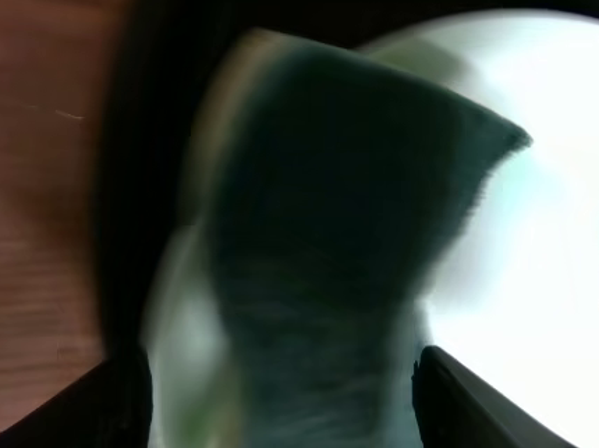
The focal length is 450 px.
[request] Tell me the up/down offset of the white plate at pixel (594, 237) relative to the end effector's line of sight in the wrist image.
[reply] up: 0.5 centimeters
[request] Where do I need to move, side to side and up and down, to be pointing at the black tray at pixel (148, 112)?
[reply] left: 3.6 centimeters / up: 4.2 centimeters
[request] Checking alignment with the white plate at pixel (594, 237): does the arm go left or right?
[reply] right
[request] How far forward along the gripper's axis does the black tray at pixel (148, 112) sit relative to the gripper's fingertips?
[reply] about 5.0 centimeters
